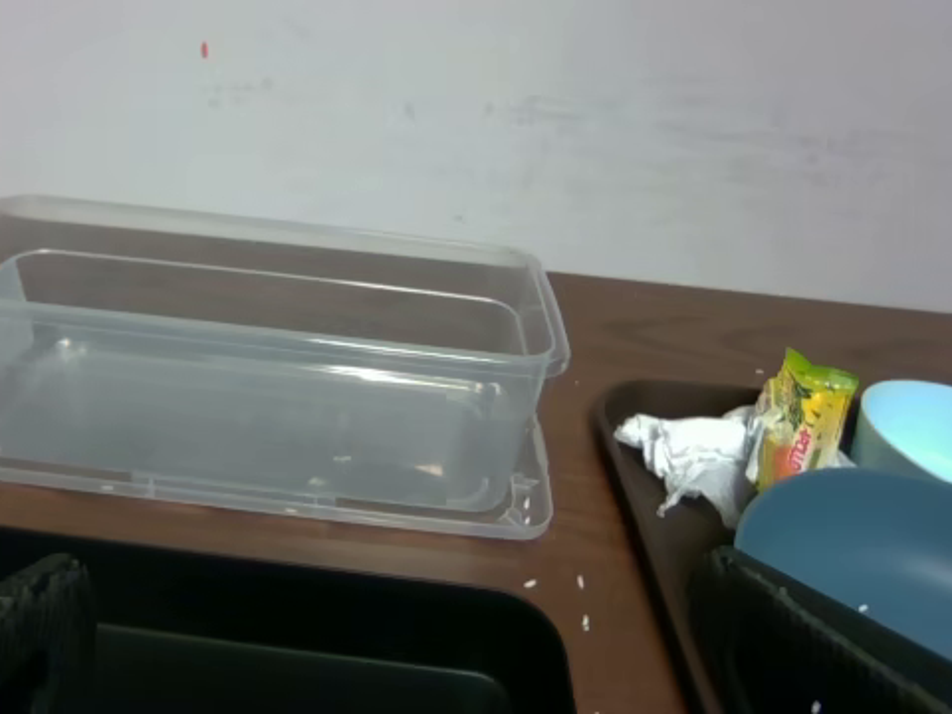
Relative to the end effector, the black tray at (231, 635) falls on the left.
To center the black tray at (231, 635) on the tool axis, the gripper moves 6.3 centimetres left and 14.4 centimetres down.
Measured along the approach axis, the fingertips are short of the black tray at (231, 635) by 11.4 centimetres.
